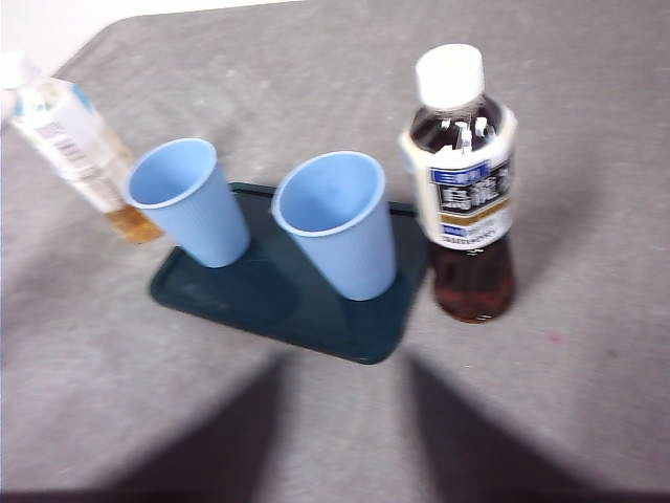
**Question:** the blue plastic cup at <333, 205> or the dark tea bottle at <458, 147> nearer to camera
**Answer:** The dark tea bottle.

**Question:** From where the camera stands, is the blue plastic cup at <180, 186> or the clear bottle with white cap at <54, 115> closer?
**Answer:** The clear bottle with white cap.

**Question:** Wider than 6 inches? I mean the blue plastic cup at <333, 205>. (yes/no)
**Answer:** No.

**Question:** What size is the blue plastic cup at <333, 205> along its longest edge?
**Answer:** 4.5 inches.

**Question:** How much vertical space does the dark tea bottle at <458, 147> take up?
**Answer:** 7.8 inches.

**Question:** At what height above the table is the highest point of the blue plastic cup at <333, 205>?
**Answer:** 4.2 inches.

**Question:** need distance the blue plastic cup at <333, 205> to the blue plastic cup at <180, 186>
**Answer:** 6.0 inches.

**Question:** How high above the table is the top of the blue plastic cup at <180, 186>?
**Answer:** 4.0 inches.

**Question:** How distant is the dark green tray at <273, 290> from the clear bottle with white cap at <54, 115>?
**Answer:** 8.9 inches.

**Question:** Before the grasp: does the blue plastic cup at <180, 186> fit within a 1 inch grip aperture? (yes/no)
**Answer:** No.

